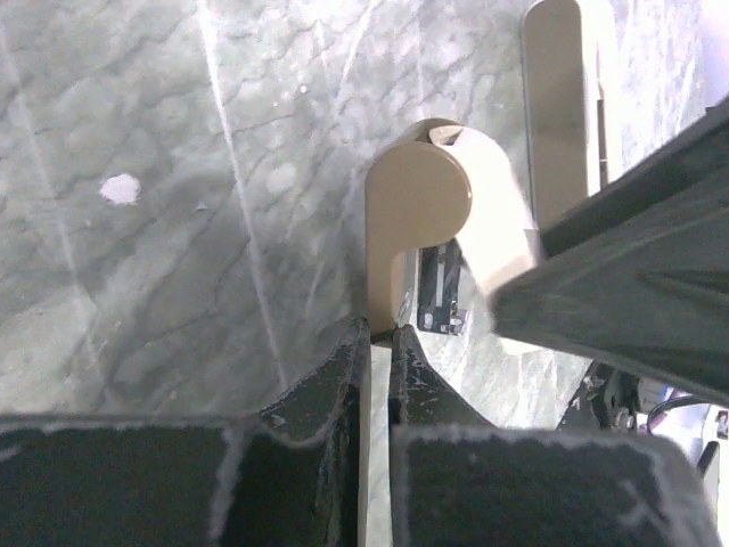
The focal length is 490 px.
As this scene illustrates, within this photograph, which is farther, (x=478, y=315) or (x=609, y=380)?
(x=609, y=380)

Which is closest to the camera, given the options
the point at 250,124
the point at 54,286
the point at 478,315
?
the point at 54,286

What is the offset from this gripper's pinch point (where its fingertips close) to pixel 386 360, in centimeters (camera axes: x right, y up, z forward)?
(-0.2, -0.2, -3.5)

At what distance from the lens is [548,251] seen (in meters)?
0.136

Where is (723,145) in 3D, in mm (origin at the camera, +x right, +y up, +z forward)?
(87, 31, 111)

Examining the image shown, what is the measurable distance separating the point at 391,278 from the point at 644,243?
59 mm

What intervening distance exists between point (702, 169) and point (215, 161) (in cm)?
12.0

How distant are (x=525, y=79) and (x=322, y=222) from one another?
0.417ft

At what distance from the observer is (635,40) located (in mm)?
299

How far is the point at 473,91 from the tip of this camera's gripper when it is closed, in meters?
0.103

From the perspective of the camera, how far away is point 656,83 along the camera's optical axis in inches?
13.14

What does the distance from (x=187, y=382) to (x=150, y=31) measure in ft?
0.260

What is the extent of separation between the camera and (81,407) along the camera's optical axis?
0.352 ft

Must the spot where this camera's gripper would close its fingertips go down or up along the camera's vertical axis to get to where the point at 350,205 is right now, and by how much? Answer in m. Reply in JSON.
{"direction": "up", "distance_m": 0.039}

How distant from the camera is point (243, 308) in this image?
130 millimetres

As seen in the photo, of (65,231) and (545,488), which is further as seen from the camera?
(65,231)

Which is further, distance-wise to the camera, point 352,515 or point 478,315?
point 478,315

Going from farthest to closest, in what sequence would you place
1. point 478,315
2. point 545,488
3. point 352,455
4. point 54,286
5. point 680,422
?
point 680,422
point 478,315
point 54,286
point 352,455
point 545,488

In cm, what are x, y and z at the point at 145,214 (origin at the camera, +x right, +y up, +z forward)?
(-4.8, 1.3, 11.2)

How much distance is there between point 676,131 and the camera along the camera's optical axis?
1.237ft

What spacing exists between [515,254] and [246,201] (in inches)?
2.73

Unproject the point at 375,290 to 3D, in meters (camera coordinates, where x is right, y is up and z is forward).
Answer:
(0.003, -0.004, 0.128)

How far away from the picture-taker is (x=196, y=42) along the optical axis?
11.6 centimetres

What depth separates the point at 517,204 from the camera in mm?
123

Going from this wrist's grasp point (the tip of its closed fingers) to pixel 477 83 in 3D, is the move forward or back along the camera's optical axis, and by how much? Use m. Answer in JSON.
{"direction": "forward", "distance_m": 0.041}

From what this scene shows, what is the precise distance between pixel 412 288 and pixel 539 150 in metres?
0.110

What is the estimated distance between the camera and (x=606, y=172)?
0.211 m
